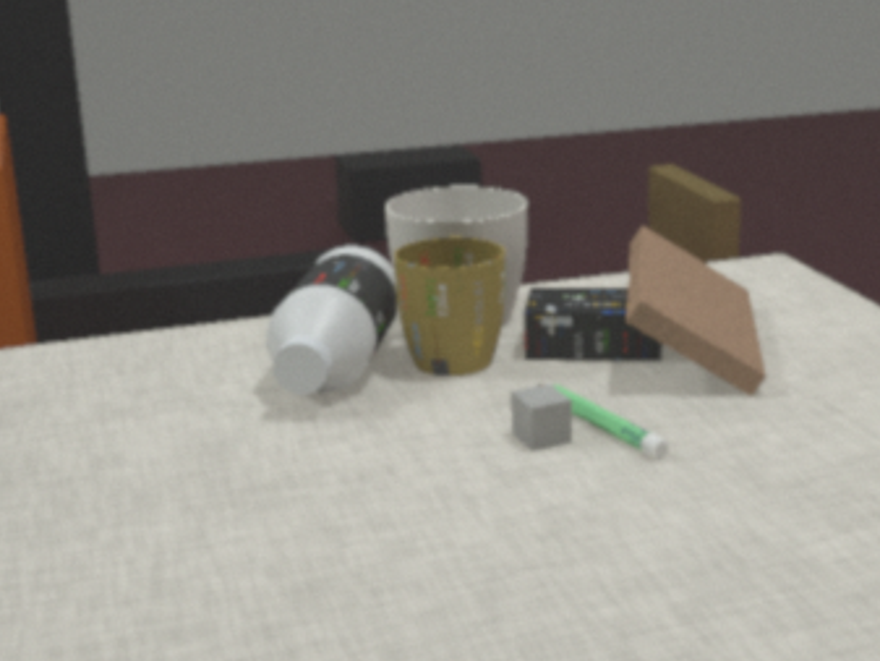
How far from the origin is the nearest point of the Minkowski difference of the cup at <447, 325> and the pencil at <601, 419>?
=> ~46mm
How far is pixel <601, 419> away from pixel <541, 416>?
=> ~40mm
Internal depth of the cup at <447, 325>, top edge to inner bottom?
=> ~66mm
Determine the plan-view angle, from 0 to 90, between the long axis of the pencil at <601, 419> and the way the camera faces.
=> ~30°
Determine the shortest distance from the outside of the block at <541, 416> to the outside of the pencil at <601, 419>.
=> ~15mm
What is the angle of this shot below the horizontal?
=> ~20°
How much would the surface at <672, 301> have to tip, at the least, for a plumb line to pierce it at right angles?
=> ~32°
